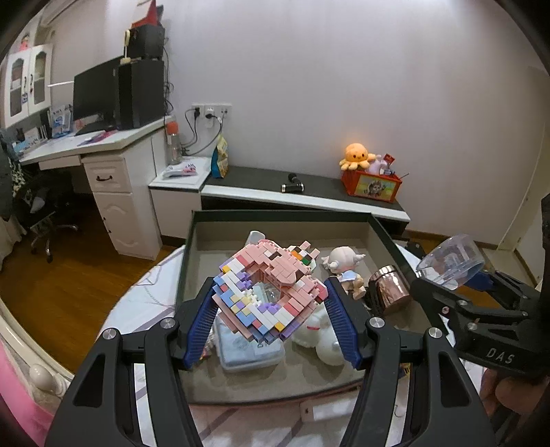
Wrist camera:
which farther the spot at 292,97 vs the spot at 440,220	the spot at 440,220
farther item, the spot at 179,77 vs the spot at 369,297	the spot at 179,77
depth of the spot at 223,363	15 cm
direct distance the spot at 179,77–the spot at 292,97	68 cm
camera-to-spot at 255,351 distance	16 cm
